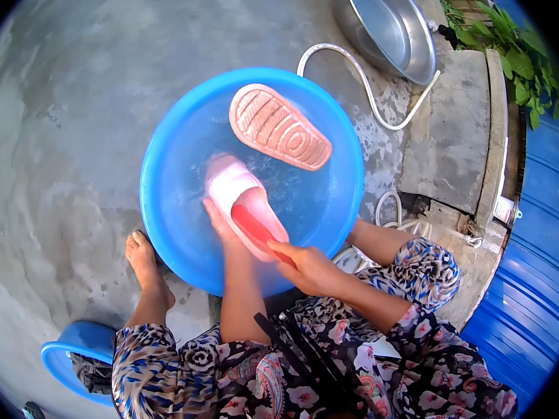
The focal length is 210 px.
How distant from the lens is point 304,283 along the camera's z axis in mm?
309

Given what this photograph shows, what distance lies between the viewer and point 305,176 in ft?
1.575

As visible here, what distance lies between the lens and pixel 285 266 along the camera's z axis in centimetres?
33.9

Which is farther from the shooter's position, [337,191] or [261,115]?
[337,191]

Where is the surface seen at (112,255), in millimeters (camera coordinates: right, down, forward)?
(-460, 127, 448)

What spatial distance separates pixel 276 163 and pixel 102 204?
1.475 feet

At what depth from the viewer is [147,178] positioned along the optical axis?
0.277m

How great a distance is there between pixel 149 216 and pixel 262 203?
221 mm

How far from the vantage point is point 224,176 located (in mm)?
396

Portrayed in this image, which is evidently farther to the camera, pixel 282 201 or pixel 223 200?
pixel 282 201

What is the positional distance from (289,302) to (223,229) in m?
0.276

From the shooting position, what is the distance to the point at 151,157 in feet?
0.888

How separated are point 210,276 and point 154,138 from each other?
286 mm

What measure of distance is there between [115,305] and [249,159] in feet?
2.013

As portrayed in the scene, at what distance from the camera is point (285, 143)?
0.394m

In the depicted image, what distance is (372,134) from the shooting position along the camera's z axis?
0.696m

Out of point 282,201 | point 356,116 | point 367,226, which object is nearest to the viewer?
point 282,201

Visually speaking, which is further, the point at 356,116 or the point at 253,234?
the point at 356,116

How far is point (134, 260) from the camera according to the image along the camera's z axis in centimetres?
44.0

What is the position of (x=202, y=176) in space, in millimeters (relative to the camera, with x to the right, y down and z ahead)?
(-146, -63, 386)

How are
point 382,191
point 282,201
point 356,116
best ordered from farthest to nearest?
1. point 382,191
2. point 356,116
3. point 282,201

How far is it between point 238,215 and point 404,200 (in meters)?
0.775

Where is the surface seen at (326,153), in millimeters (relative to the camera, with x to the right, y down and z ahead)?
(105, -126, 460)
